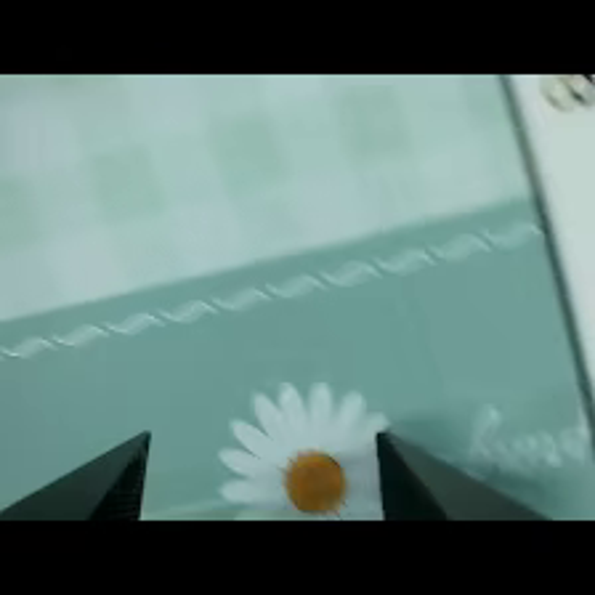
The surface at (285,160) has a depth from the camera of 39.1 centimeters.
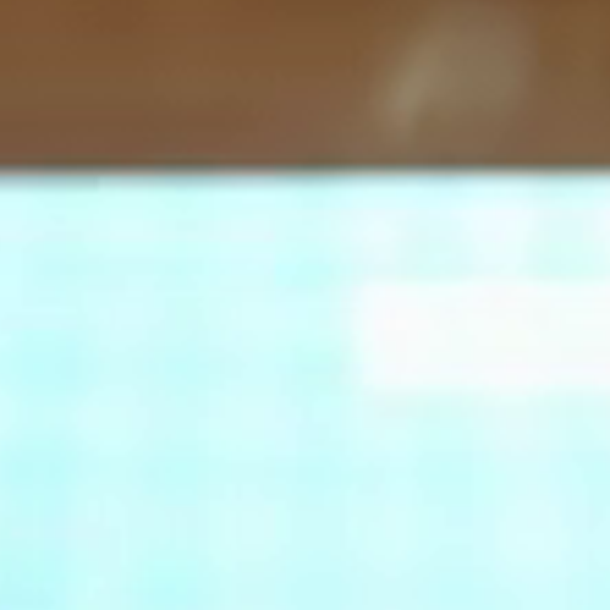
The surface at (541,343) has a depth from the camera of 78.3 centimeters.
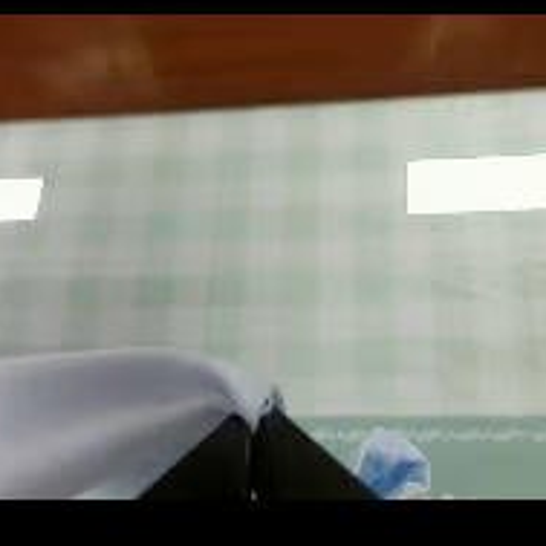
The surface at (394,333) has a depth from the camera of 67.3 centimeters.
